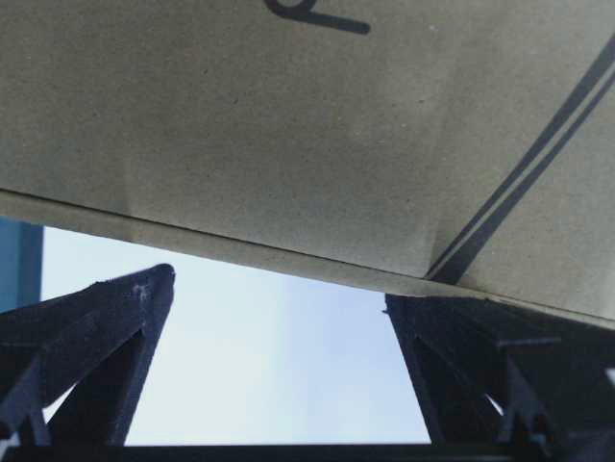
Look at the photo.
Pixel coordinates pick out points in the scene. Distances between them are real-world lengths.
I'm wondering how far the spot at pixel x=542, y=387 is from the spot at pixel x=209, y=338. 22.7 centimetres
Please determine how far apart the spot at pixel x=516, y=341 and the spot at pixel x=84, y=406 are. 8.8 centimetres
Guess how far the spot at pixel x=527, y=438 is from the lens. 8.6 centimetres
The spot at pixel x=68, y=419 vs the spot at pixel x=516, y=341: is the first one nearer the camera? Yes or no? no
